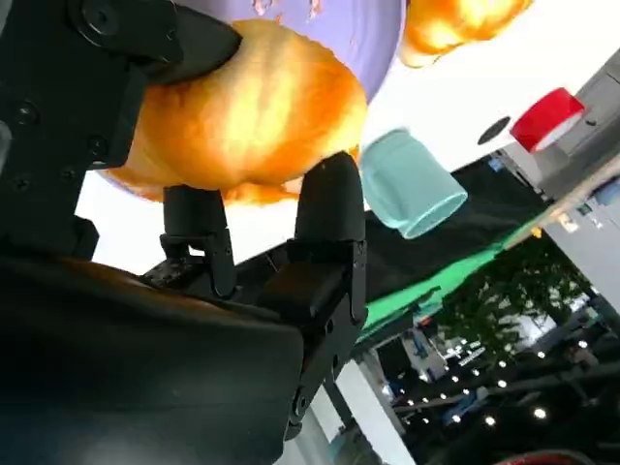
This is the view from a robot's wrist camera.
direct distance the plate at pixel column 357, row 29–pixel column 471, row 331 (m): 4.13
the plate at pixel column 357, row 29 depth from viewpoint (m): 0.24
which farther pixel column 471, row 331 or pixel column 455, row 46: pixel column 471, row 331
pixel column 544, row 91 / pixel column 492, row 41 distance (m): 0.25
depth to pixel column 540, row 298 (m): 3.51
depth to pixel column 492, row 41 (m): 0.36
closer to camera (pixel column 569, row 160 vs pixel column 544, row 91): pixel column 544, row 91
